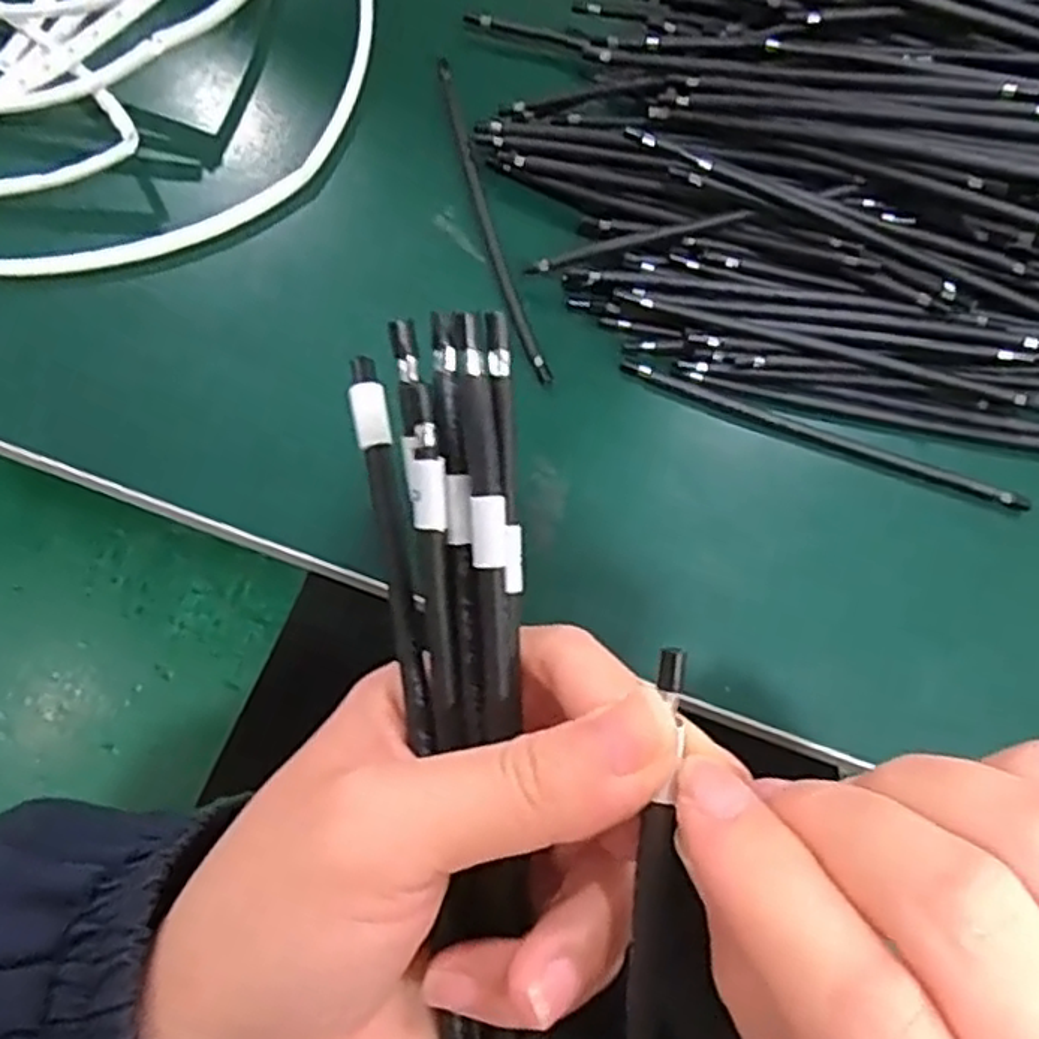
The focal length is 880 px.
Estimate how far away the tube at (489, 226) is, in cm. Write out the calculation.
Endpoints: (437, 60), (544, 385)
Actual span ≈ 14.1 cm
Span in pixels = √((544 - 437)² + (385 - 60)²) = 342 px
Distance from the camera = focal length · actual span / span in pixels = 880 · 14.1 / 342 = 36.3 cm
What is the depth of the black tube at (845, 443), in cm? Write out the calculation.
Endpoints: (621, 369), (1028, 510)
Actual span ≈ 16.7 cm
Span in pixels = √((1028 - 621)² + (510 - 369)²) = 431 px
Distance from the camera = focal length · actual span / span in pixels = 880 · 16.7 / 431 = 34.1 cm
